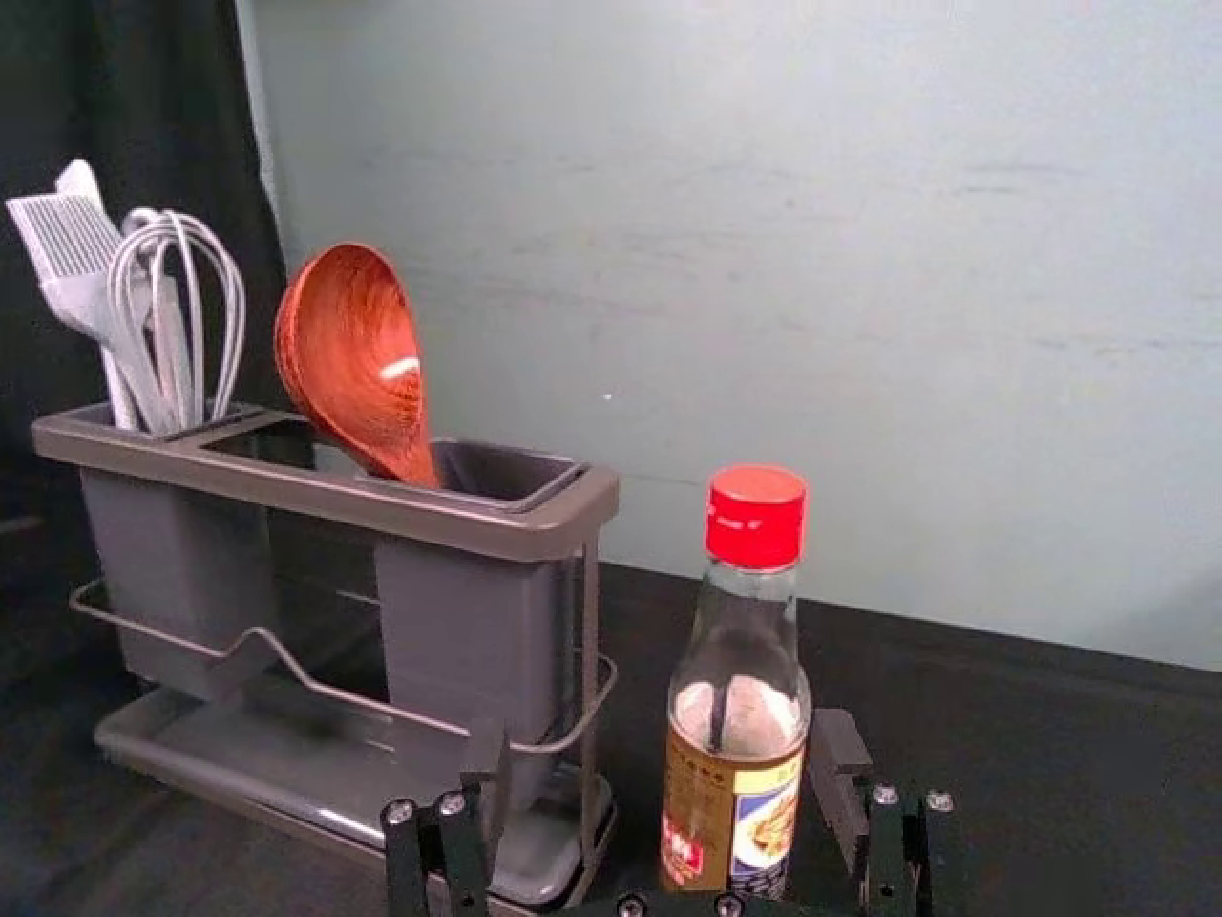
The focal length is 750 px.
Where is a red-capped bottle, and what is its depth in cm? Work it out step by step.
Location: (739, 692)
Edges: (673, 676), (809, 684)
Size in the image = √((809 − 673)² + (684 − 676)²) = 136 px
True size ≈ 4.2 cm
Distance = focal length × true size / size in the image = 750 × 4.2 / 136 = 23.2 cm
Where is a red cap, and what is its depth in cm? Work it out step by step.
Location: (757, 501)
Edges: (707, 513), (802, 519)
Size in the image = √((802 − 707)² + (519 − 513)²) = 95 px
True size ≈ 2.7 cm
Distance = focal length × true size / size in the image = 750 × 2.7 / 95 = 21.3 cm
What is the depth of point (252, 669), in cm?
33.2
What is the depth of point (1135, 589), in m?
0.71
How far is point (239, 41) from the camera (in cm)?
82.2
